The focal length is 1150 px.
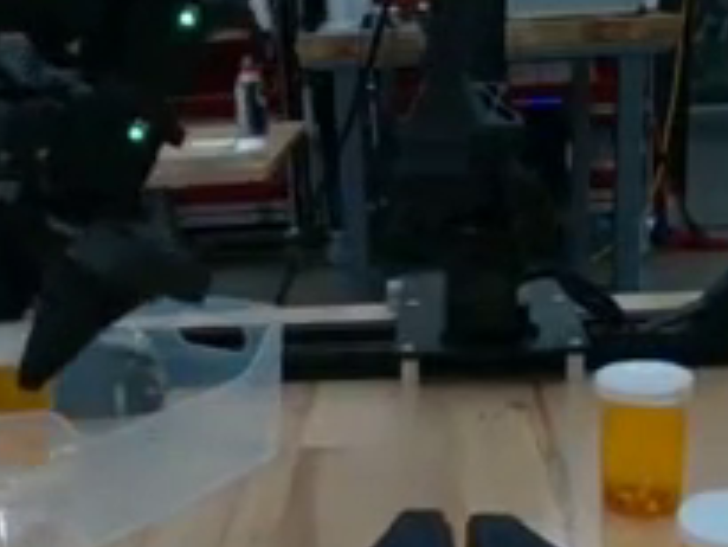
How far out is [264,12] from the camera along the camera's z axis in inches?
103.89

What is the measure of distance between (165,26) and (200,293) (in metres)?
0.124

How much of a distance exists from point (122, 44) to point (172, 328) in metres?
0.223

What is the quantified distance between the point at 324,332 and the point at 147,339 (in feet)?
0.475

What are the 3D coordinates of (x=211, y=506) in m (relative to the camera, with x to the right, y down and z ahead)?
(-0.079, 0.121, 0.589)

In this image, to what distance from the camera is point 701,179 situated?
4.777 meters

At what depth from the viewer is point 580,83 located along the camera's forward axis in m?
2.735

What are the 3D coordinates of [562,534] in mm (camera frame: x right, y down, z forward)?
(94, 124, 536)

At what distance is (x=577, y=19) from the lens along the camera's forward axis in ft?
7.671

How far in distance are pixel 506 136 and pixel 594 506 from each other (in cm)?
25.6

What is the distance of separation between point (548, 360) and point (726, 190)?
408.2 cm

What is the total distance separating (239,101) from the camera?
8.603 feet

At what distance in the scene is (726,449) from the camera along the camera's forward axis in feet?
2.038

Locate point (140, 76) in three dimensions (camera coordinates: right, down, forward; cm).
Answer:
(-10.3, -9.0, 54.2)

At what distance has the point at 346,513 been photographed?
570mm

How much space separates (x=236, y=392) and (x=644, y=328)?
0.961ft

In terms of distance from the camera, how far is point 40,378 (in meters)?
0.565

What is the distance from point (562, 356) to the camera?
752 millimetres
